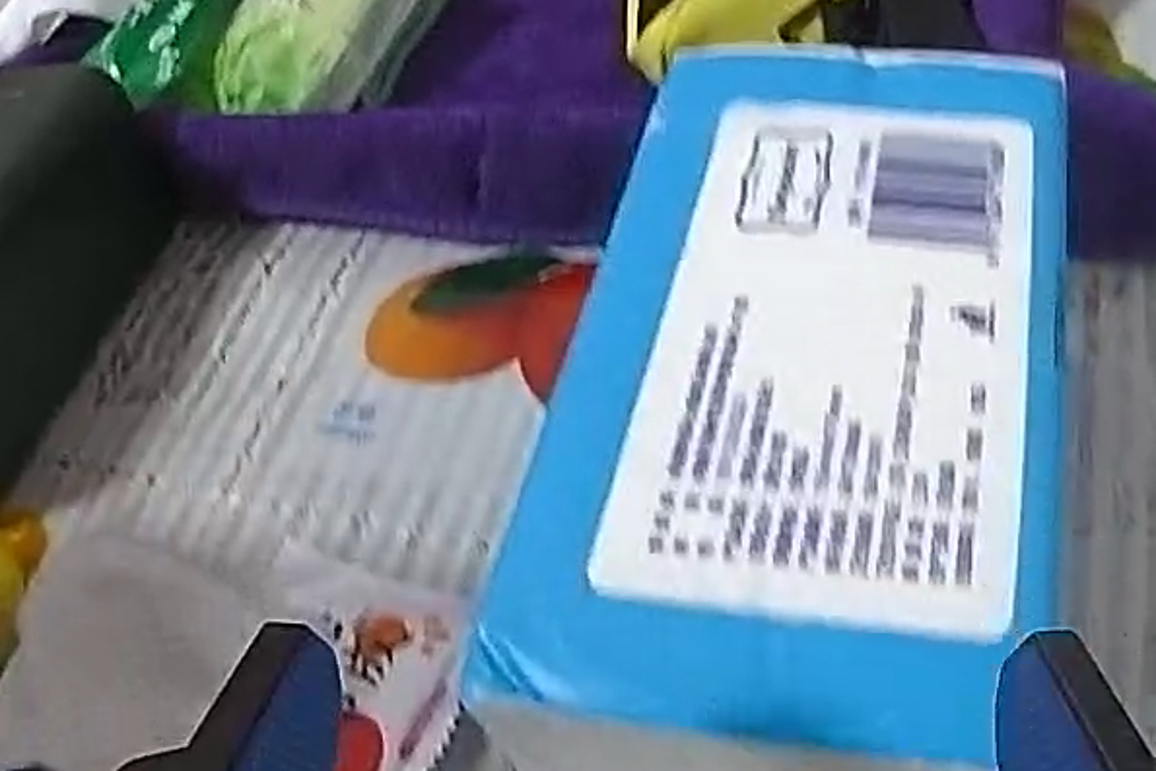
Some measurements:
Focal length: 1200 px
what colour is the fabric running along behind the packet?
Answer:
purple
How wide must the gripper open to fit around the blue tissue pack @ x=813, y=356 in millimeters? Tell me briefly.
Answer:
Approximately 85 mm.
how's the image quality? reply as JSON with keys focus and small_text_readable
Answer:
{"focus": "blurry", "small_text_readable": false}
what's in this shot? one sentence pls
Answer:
A close-up from between two gripper fingers of a packet with a printed label and barcode, lying on a striped surface with fruit artwork, with fabric and other packaging around it.
